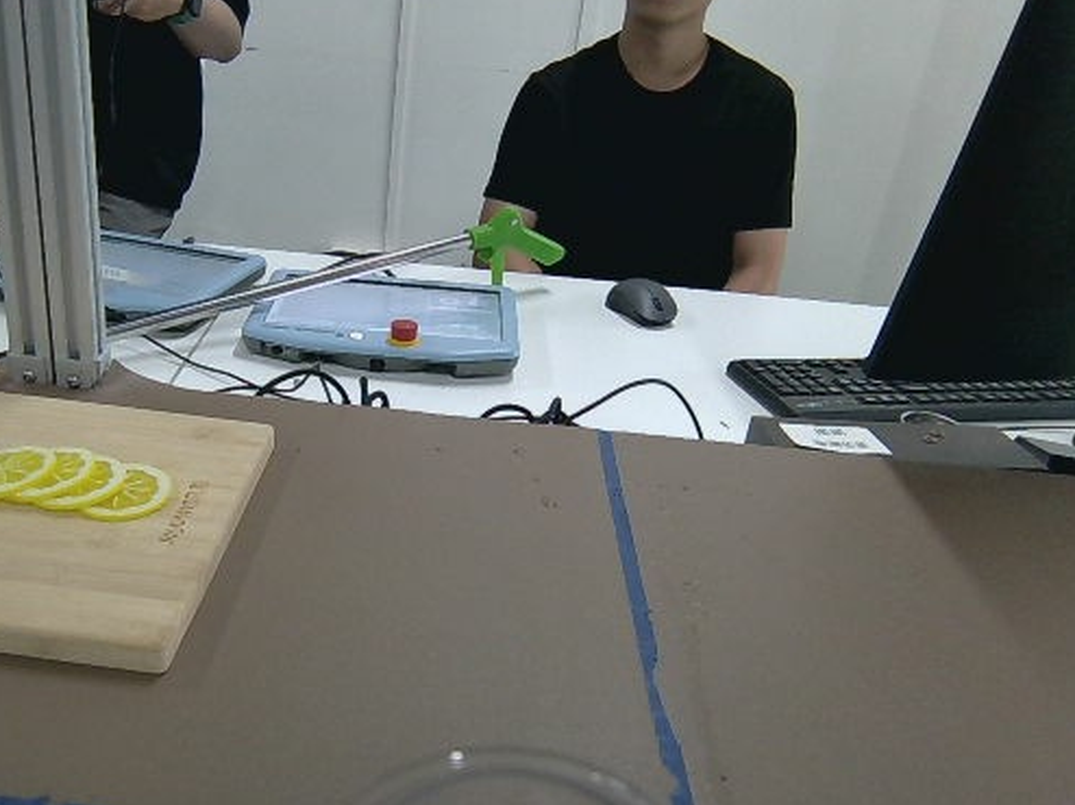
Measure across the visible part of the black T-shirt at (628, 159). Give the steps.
True size ~ 46.6 cm
Edge pixels: (499, 152), (792, 168)
Size in the image = sqrt((792 - 499)**2 + (168 - 152)**2) = 293 px
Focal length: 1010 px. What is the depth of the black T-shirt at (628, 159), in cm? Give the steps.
Distance = focal length * true size / size in the image = 1010 * 46.6 / 293 = 160.6 cm
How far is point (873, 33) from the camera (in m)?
2.38
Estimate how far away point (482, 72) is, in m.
2.44
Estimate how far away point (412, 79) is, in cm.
245.5
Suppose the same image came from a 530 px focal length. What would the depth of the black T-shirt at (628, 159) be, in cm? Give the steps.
Distance = focal length * true size / size in the image = 530 * 46.6 / 293 = 84.3 cm
